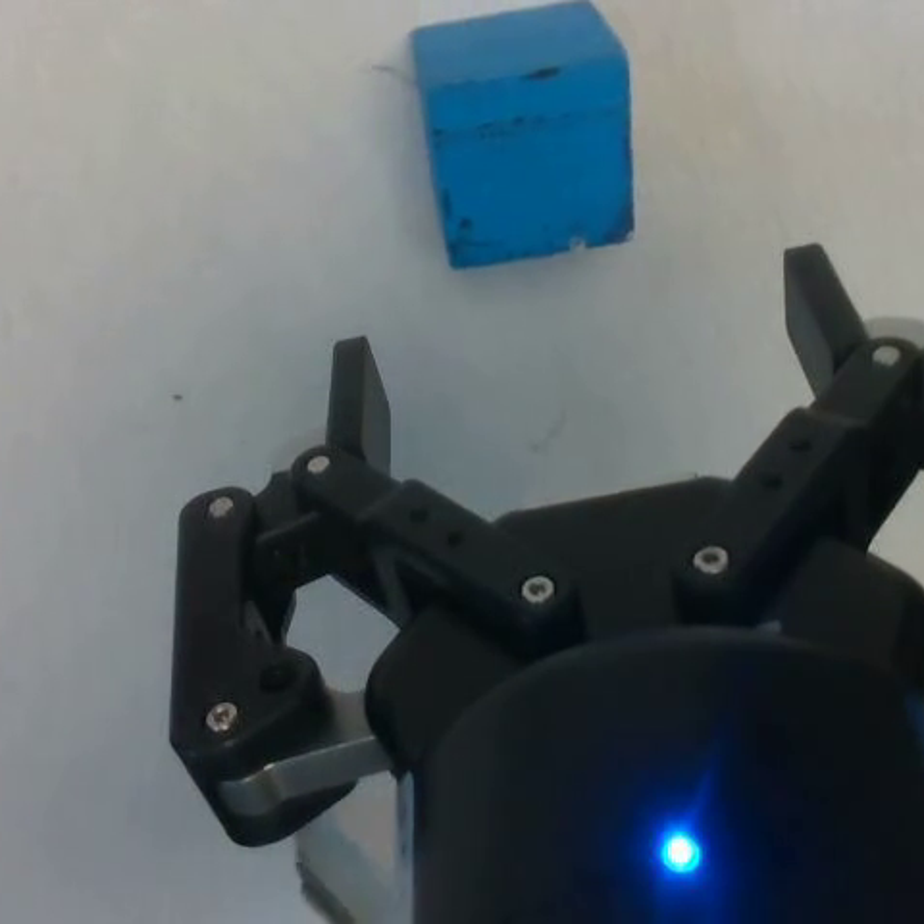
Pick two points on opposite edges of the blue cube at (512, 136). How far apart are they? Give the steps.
Physical span ≈ 4.9 cm
Edges: (431, 150), (630, 116)
Span in the image = √((630 − 431)² + (150 − 116)²) = 202 px
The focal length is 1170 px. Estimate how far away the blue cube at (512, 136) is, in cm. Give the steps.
Distance from the camera = focal length × physical span / span in the image = 1170 × 4.9 / 202 = 28.4 cm
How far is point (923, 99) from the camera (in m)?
0.344
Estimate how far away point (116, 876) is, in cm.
51.3
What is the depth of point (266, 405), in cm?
38.6
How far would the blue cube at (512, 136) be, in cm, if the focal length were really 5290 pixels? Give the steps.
Distance from the camera = focal length × physical span / span in the image = 5290 × 4.9 / 202 = 128.3 cm
